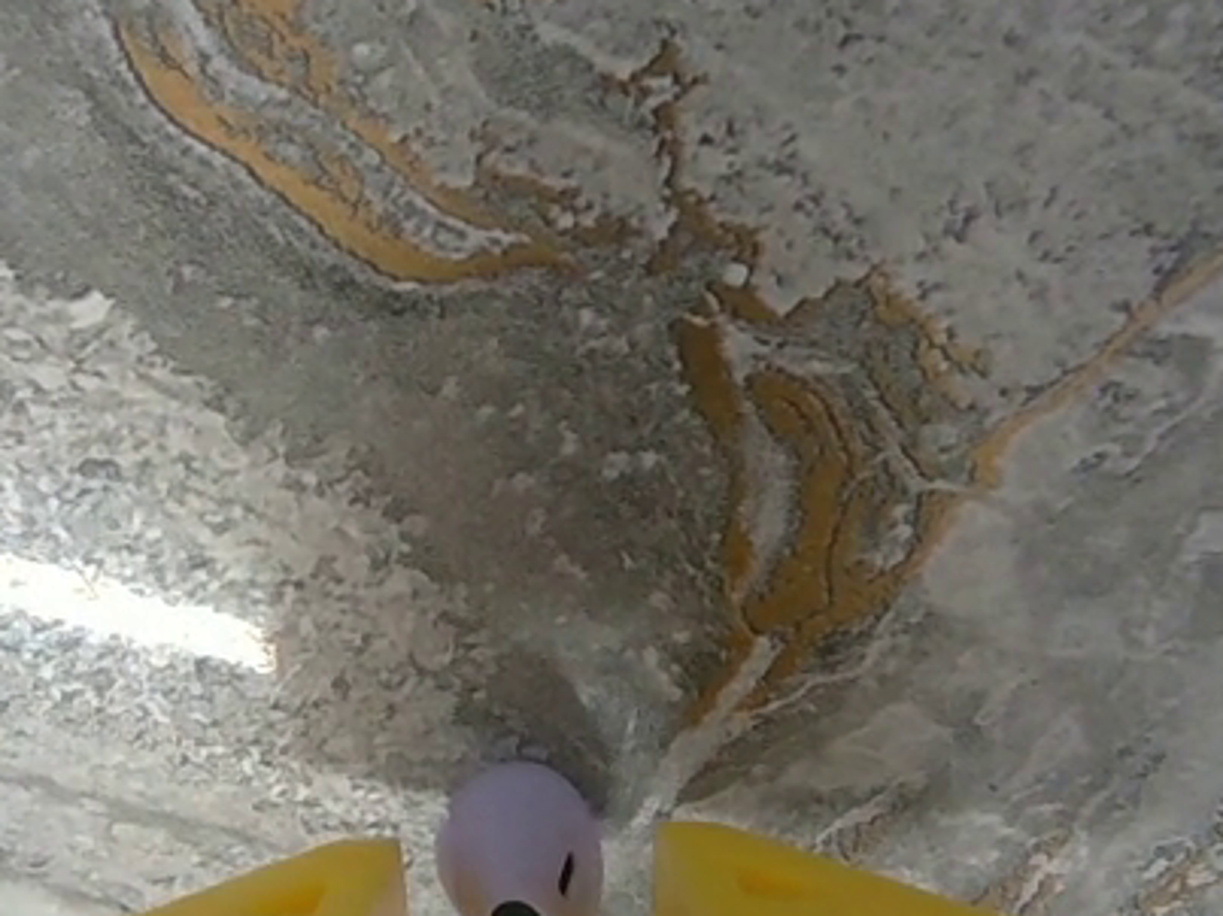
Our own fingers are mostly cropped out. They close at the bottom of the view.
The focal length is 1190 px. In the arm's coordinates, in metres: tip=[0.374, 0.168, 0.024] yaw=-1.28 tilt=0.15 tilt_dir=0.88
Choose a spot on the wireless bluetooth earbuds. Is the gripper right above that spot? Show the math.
Wireless bluetooth earbuds: at (520, 875)
Where the gripper would land: (527, 883)
Offset right in the picture ~ -0.001 m
Offset up in the picture ~ 0.000 m
Picture right, in the arm's axes = (cos(yaw), sin(yaw)) = (cos(-1.28), sin(-1.28)) = (0.287, -0.958)
Picture up, in the arm's axes = (-sin(yaw), cos(yaw)) = (0.958, 0.287)
Move = offset right * picture right + offset up * picture up = -0.001 * (0.287, -0.958) + 0.000 * (0.958, 0.287) = (0.000, 0.001) m
Target = tip + move = (0.374, 0.168) + (0.000, 0.001) = (0.374, 0.169) m
Length of the move = sqrt(0.000**2 + 0.001**2) = 0.001 m
Lined up (within 0.02 m)? 0.001 < 0.02, so yes
